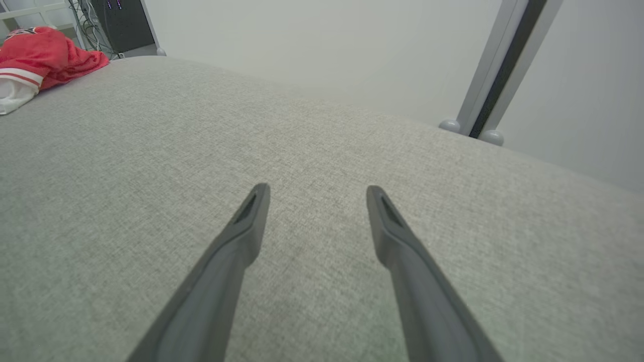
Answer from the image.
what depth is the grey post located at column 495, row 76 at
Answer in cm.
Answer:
Around 40.6 centimeters.
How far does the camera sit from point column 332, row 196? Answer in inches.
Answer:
Around 5.6 inches.
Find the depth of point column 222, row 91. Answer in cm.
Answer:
Around 27.0 centimeters.
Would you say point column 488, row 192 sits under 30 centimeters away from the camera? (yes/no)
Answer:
Yes.
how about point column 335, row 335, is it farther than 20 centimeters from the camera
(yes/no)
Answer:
No.
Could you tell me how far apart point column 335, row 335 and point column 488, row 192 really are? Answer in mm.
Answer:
Around 130 millimeters.
